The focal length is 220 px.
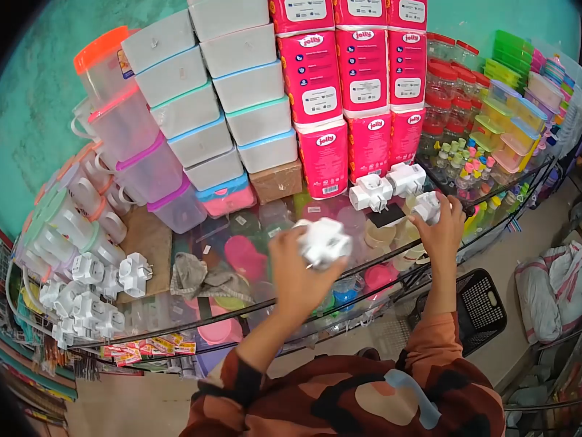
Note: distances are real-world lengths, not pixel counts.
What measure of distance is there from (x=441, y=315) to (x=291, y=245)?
0.284 meters

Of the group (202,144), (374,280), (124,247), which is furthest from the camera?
(374,280)

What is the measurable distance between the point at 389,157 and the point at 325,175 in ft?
0.566

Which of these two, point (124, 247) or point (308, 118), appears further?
point (124, 247)

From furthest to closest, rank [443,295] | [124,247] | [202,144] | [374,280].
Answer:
[374,280], [124,247], [202,144], [443,295]

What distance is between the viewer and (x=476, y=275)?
963 mm

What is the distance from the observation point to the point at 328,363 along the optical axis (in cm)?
33.9

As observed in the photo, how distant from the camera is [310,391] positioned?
9.82 inches

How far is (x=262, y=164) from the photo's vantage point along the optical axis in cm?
43.3

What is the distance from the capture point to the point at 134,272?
37.3 cm

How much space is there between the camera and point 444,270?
0.306 m

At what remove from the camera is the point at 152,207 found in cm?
40.5

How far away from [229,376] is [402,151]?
578 mm

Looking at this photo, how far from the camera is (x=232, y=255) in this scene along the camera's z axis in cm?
51.4

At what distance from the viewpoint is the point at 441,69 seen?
383mm

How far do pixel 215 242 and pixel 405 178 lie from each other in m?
0.512

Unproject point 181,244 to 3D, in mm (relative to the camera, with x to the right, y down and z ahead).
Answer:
(-384, 87, 710)

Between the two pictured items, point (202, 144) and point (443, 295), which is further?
point (202, 144)

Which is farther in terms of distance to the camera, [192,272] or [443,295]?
[192,272]

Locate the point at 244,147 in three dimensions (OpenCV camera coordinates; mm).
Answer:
(-88, -133, 398)

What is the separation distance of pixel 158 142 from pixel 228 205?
20.2 cm

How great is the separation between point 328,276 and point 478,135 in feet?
2.311

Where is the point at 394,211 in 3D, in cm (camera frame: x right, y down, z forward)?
(22.6, -1.6, 45.4)
